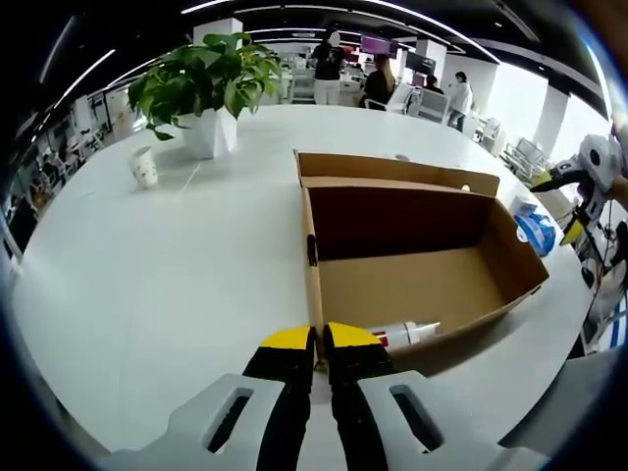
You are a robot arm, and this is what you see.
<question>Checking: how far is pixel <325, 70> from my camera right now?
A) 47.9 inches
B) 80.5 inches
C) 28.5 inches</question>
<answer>B)</answer>
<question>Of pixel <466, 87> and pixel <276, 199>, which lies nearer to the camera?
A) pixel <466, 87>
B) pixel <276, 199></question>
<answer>B)</answer>
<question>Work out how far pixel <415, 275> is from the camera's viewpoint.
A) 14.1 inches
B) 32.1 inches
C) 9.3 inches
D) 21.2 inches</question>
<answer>C)</answer>
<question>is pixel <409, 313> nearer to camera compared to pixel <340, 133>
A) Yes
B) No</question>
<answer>A)</answer>
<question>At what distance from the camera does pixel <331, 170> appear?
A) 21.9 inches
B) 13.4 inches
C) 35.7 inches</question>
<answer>B)</answer>
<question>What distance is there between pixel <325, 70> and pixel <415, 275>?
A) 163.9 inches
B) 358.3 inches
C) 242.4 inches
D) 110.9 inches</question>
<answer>D)</answer>
